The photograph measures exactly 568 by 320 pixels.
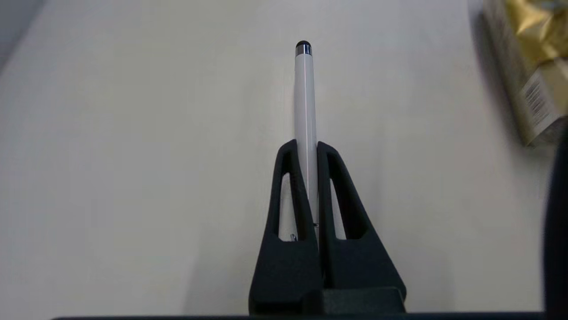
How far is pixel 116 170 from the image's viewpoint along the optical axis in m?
0.139

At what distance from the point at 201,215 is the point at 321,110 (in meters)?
0.081

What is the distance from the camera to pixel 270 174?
0.457 ft

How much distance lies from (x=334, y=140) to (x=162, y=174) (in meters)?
0.087

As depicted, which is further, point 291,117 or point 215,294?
point 291,117

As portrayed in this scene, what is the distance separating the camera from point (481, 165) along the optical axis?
5.62 inches

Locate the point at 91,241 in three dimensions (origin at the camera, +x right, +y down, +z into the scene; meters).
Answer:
(-0.088, 0.034, 0.126)

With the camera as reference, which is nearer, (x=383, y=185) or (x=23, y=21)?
(x=383, y=185)

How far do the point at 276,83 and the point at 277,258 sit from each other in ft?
0.351

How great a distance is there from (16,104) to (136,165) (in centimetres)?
7.7

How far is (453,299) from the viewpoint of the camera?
0.120 m

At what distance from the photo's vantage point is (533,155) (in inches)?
5.70

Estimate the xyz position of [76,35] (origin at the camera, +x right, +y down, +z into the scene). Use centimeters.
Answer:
(-12.5, -7.6, 16.8)

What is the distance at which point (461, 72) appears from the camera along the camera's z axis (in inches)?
6.41

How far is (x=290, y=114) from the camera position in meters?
0.151

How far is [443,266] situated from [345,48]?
0.126 metres

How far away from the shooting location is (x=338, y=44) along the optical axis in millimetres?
169

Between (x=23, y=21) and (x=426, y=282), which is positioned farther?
(x=23, y=21)

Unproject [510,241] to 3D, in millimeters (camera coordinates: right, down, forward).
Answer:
(102, 35, 129)

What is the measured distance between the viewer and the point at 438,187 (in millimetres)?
138

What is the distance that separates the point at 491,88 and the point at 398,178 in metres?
0.080
